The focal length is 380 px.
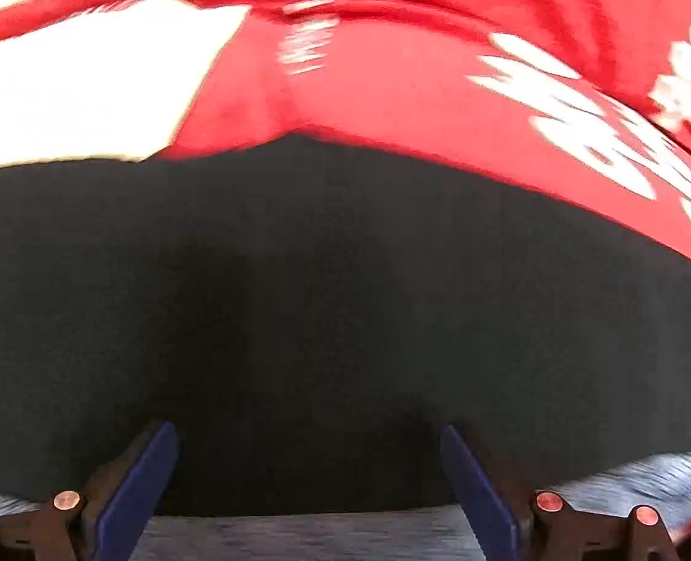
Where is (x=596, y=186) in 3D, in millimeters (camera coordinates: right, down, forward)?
(167, -65, 206)

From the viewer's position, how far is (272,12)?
327mm

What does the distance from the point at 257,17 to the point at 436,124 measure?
0.241m

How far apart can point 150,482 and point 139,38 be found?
30.1 cm

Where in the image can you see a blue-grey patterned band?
(305,552)

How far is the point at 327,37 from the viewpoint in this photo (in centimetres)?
30.5

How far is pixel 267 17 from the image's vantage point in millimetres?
319

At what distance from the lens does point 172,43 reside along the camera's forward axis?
0.723 ft

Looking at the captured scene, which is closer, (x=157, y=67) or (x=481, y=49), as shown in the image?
(x=157, y=67)

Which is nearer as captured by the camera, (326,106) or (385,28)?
(326,106)

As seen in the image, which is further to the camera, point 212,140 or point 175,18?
point 175,18

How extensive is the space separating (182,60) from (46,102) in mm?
98

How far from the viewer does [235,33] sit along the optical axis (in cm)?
25.9

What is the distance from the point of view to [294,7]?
0.325 metres

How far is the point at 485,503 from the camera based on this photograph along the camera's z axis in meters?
0.077

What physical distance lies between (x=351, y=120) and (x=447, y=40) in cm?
21.3

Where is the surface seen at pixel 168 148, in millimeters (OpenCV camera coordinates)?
(-87, -69, 168)

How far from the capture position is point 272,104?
0.209 metres
